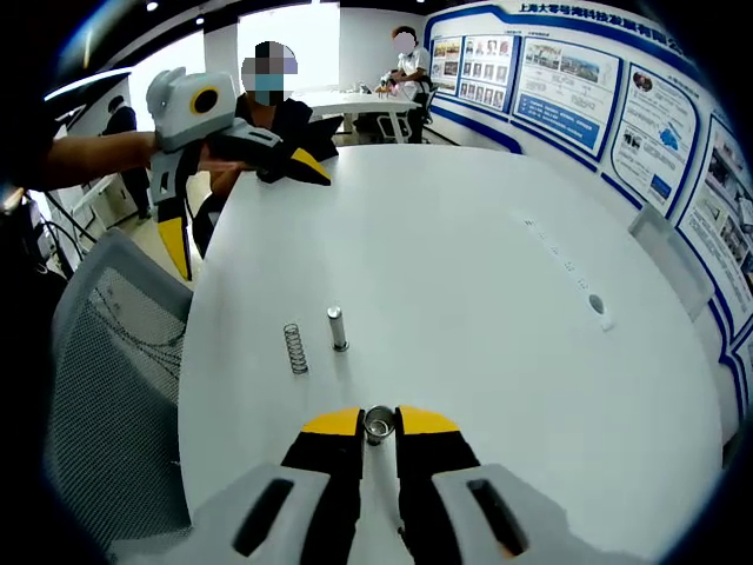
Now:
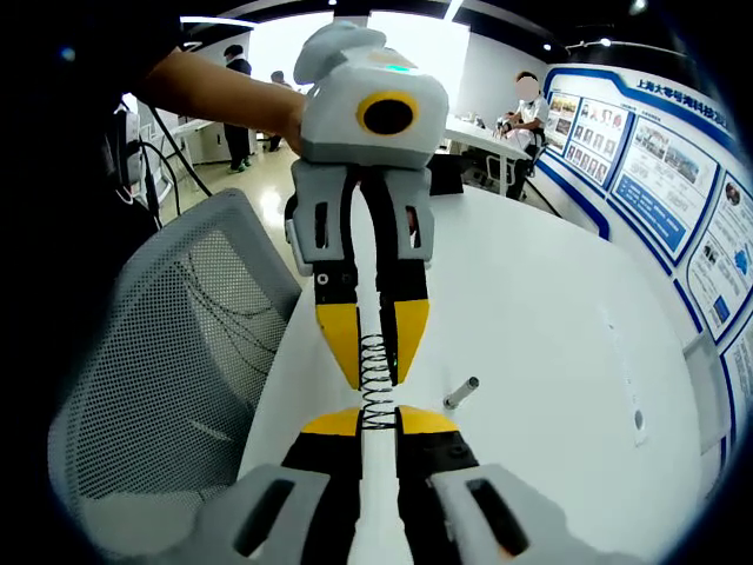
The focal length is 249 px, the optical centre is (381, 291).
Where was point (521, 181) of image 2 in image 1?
[419, 130]
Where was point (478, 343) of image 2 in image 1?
[361, 278]
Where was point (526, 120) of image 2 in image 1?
[409, 72]
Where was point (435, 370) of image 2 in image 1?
[319, 317]
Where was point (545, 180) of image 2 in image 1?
[444, 122]
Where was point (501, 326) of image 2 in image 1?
[386, 256]
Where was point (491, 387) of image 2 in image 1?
[385, 317]
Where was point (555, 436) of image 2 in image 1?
[486, 346]
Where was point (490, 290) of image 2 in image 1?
[368, 227]
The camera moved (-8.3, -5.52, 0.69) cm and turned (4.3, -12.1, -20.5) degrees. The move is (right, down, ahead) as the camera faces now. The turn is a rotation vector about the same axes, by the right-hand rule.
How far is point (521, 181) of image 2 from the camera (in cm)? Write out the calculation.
In image 1: (419, 130)
Lens distortion: too large to triangulate
Estimated depth ≈ 206.7 cm
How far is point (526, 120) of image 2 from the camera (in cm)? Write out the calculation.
In image 1: (409, 72)
Lens distortion: too large to triangulate
Estimated depth ≈ 174.5 cm
